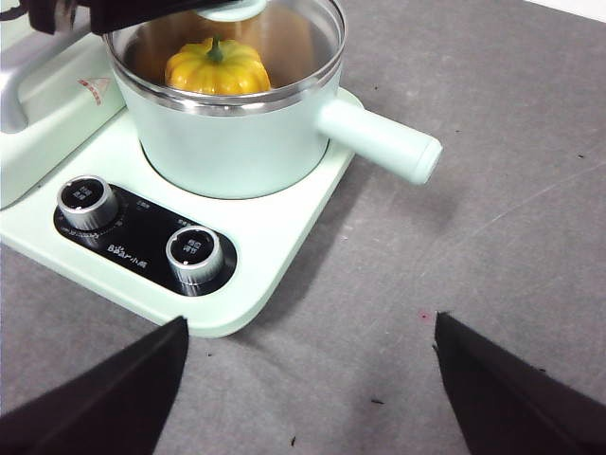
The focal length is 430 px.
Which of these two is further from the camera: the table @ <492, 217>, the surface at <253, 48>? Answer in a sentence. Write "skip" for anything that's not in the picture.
For the table @ <492, 217> versus the surface at <253, 48>, the deeper object is the table @ <492, 217>.

